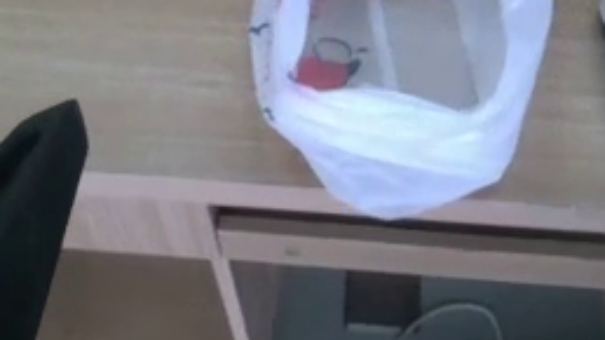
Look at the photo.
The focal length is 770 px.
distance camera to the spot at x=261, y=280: 0.88 m
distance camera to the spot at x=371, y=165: 0.43 m
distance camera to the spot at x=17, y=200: 0.10 m
